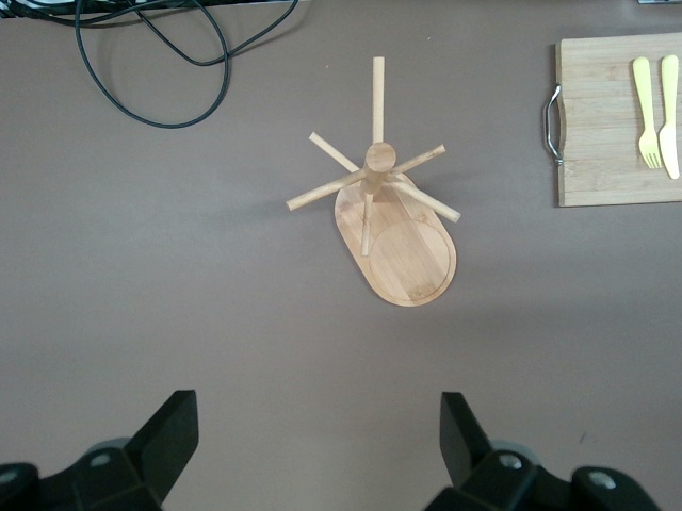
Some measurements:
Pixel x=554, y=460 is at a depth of twenty-five inches.
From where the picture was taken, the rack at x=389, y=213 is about twenty-four inches away.
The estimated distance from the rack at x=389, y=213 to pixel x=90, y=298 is nineteen inches.
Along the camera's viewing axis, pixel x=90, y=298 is twenty-five inches out.
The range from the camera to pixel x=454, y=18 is twenty-four inches.
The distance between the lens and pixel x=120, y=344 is twenty-five inches.
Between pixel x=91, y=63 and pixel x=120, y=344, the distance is seventeen inches.
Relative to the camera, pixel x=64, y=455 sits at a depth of twenty-five inches.
